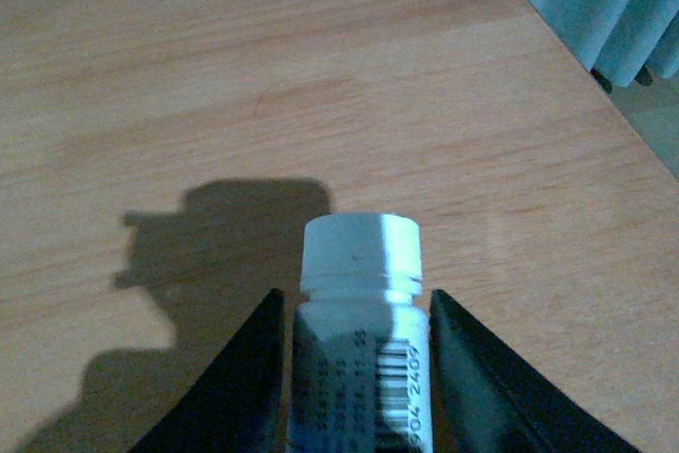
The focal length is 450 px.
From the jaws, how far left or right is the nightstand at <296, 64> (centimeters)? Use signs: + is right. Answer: -1.6
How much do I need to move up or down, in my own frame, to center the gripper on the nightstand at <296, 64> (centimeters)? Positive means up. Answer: 3.0
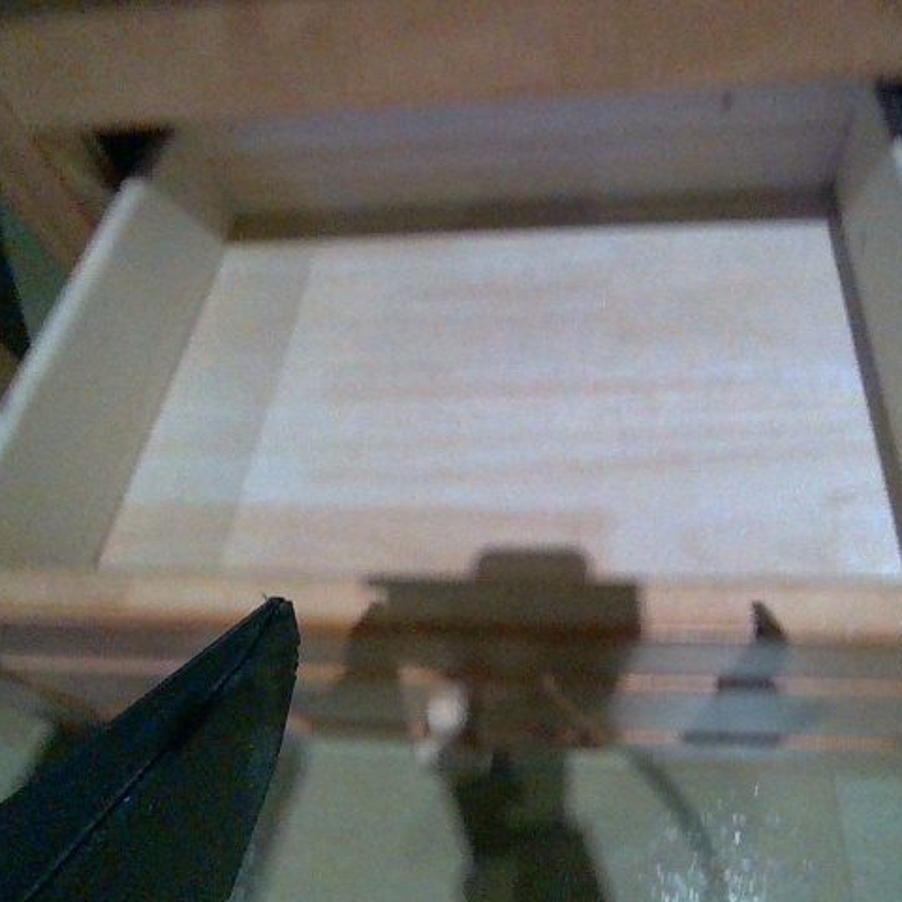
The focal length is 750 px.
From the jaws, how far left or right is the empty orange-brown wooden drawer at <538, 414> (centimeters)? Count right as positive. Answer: -0.8
